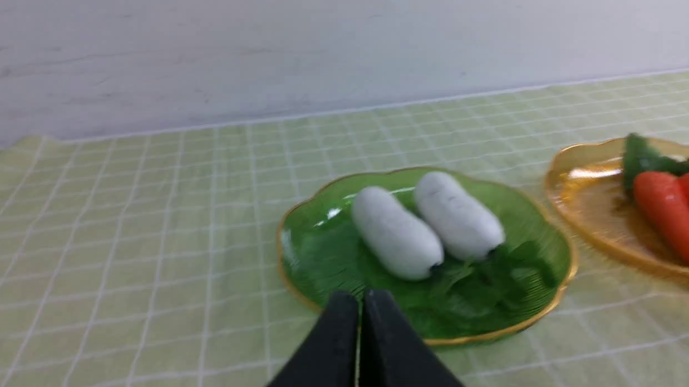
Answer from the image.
### What depth does the camera see the green plate located at 318,257 at in millimetres?
455

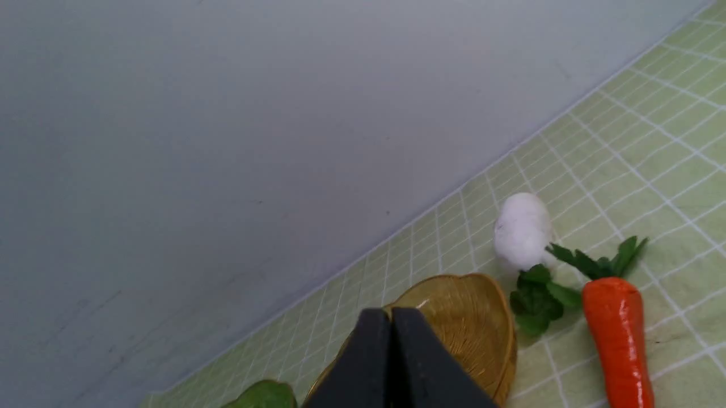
### What depth does the camera see the amber plate located at 465,323 at in millimetres?
510

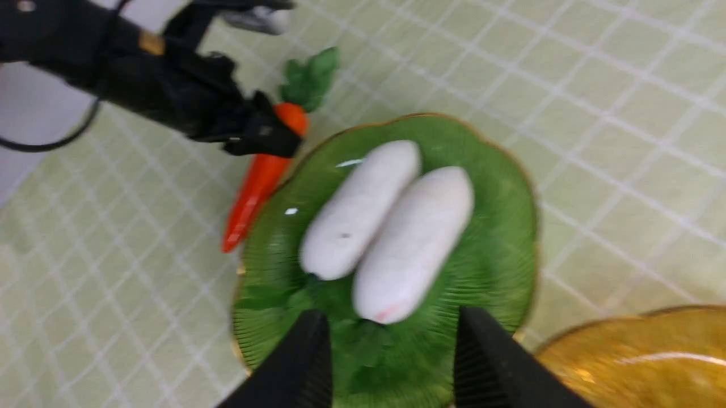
### What depth does the camera see the spot at 59,194 at in millimetres?
681

